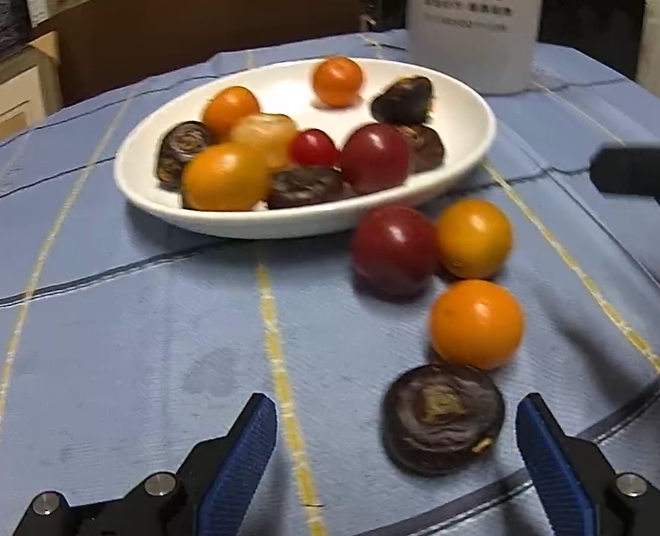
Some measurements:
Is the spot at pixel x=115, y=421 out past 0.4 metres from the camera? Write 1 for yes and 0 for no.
0
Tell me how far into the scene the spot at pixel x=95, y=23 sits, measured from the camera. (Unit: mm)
It's about 844 millimetres away.
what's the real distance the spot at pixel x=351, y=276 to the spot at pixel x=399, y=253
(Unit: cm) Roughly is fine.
Somewhere around 4 centimetres.
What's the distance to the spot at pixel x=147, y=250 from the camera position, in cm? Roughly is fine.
Somewhere near 23 centimetres.
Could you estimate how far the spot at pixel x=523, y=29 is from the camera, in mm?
That's 333 millimetres.
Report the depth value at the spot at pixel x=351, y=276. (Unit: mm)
It's 203 millimetres away.
